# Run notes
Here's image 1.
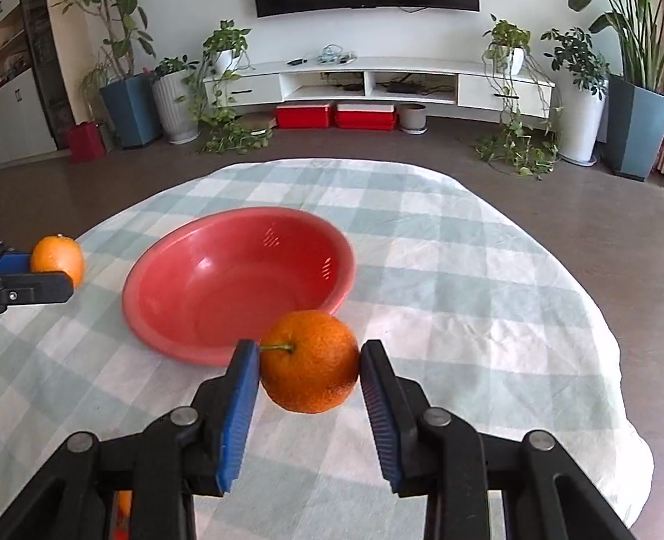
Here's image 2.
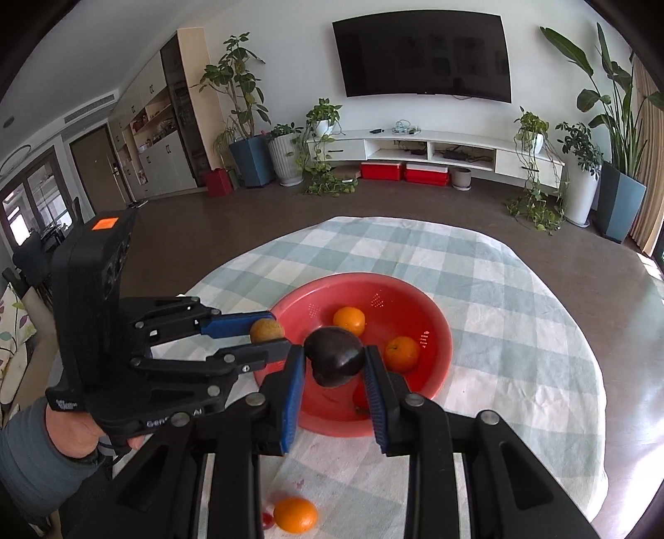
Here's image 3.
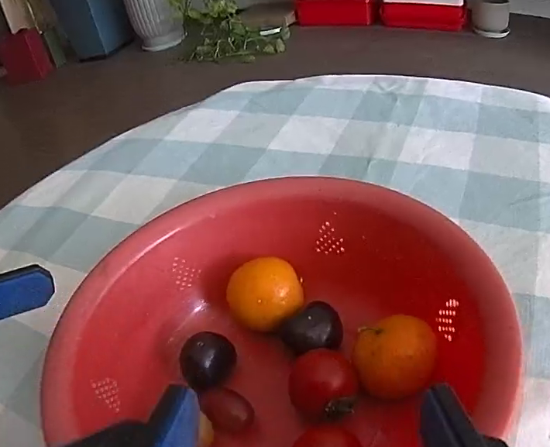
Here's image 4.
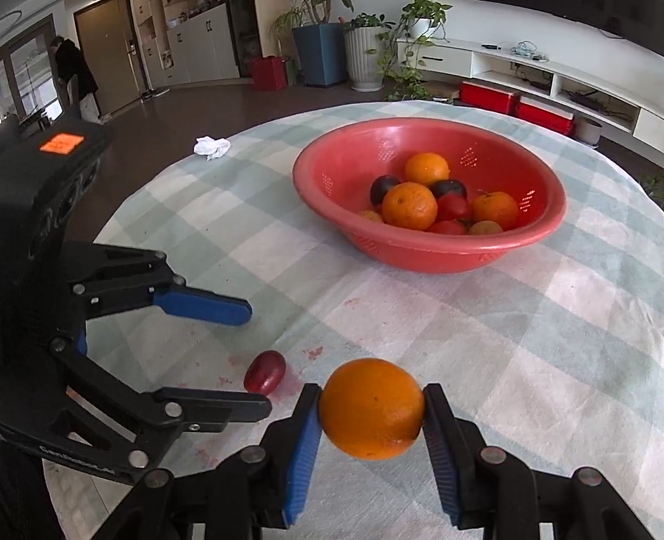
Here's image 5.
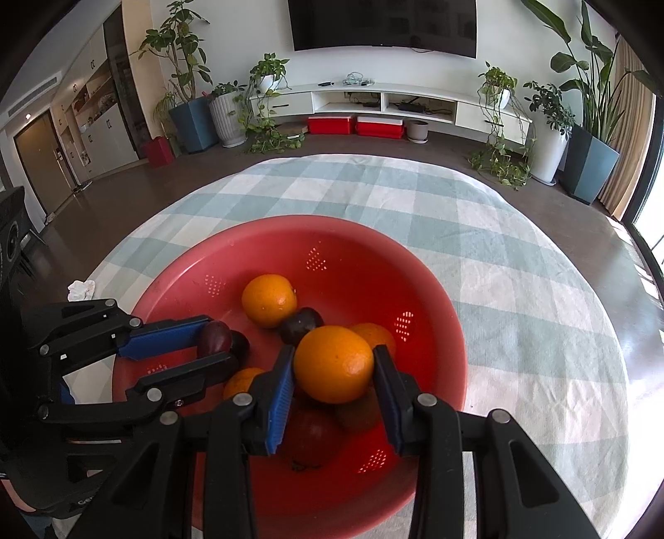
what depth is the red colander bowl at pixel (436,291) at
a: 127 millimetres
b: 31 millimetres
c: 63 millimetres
a
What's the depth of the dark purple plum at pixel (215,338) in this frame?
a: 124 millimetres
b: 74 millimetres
a
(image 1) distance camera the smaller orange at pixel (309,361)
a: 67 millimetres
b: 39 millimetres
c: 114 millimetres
c
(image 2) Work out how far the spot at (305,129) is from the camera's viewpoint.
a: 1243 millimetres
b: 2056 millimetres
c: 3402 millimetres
b
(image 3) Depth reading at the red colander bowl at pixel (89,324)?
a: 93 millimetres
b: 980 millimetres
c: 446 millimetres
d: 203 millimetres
d
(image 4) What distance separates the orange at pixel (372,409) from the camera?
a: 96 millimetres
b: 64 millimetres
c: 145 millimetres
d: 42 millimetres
a
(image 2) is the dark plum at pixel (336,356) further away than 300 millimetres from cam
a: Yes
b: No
b
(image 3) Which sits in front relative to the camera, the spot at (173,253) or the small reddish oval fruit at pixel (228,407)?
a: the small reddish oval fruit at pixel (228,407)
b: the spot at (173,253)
a
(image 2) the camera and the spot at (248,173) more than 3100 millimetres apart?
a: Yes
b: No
b
